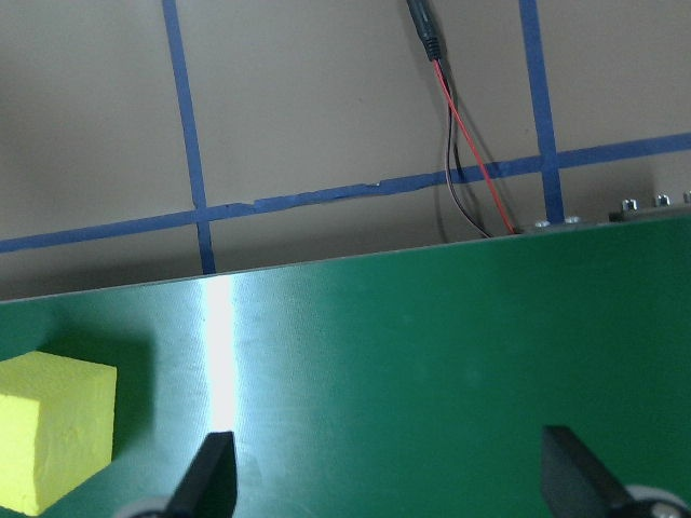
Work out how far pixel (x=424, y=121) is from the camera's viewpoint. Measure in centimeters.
32.2cm
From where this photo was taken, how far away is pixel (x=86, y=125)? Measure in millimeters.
374mm
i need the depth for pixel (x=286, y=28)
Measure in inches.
13.2in
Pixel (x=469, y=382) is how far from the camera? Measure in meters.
0.259m
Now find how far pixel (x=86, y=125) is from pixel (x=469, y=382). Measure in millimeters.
327mm
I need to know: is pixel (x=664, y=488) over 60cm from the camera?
no
